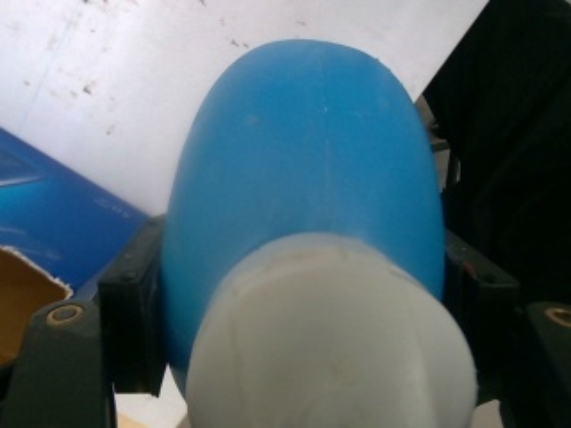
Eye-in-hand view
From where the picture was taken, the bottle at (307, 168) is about 7.1 centimeters away.
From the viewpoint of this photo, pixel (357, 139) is 7.5 centimeters away.
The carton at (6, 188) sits 26.2 centimeters from the camera.
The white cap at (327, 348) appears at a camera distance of 5.2 centimeters.
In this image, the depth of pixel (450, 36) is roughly 34.6 centimeters.
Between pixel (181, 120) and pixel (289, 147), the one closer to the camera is pixel (289, 147).
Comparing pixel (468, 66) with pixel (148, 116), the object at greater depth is pixel (468, 66).
